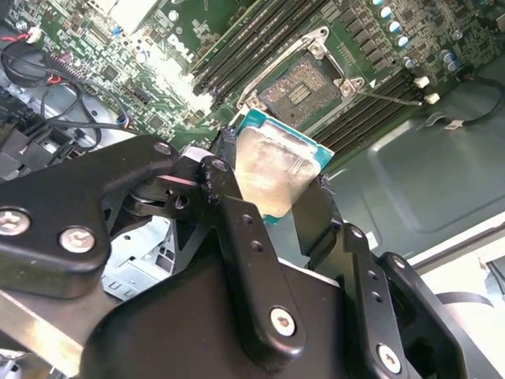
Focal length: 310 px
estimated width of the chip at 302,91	57 mm
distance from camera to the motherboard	272 mm
